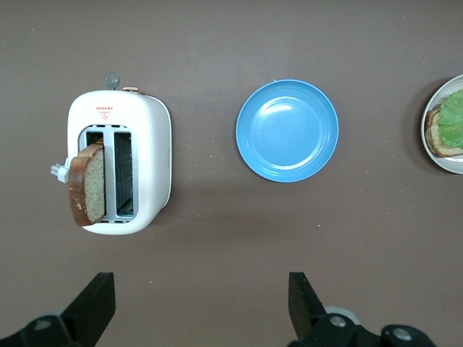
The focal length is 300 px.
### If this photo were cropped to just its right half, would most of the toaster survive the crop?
no

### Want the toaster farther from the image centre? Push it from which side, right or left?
right

